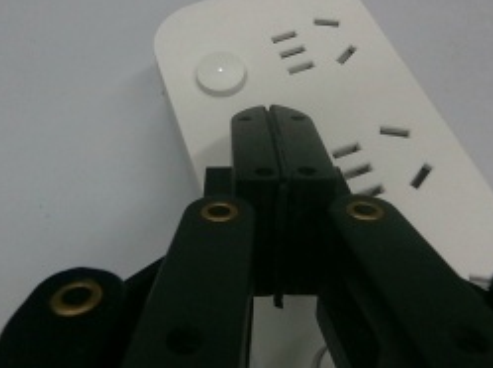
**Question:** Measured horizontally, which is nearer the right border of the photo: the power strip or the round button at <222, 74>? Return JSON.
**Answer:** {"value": "the power strip"}

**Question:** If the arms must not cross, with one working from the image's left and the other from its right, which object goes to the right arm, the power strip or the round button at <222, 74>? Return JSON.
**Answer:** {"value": "the power strip"}

